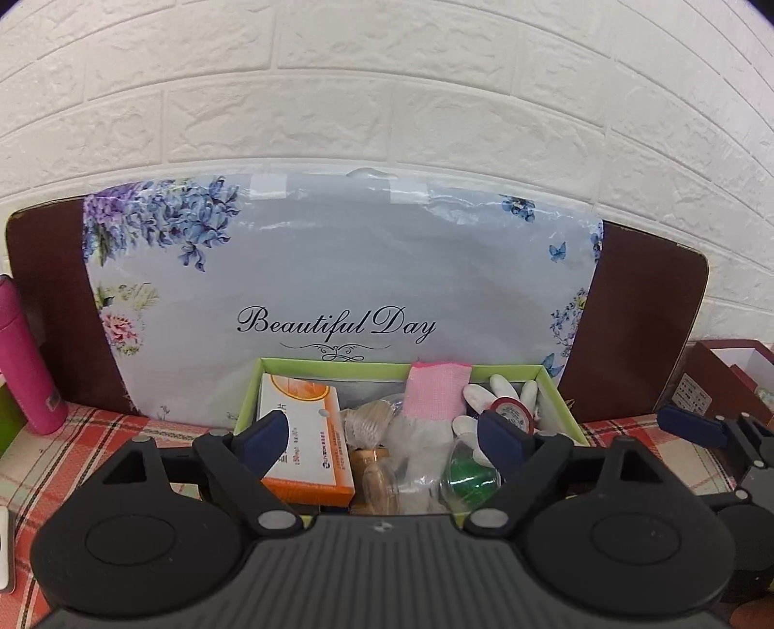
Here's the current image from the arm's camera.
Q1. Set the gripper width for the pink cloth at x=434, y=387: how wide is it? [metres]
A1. 0.050 metres

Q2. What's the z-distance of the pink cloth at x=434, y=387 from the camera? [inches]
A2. 11.9 inches

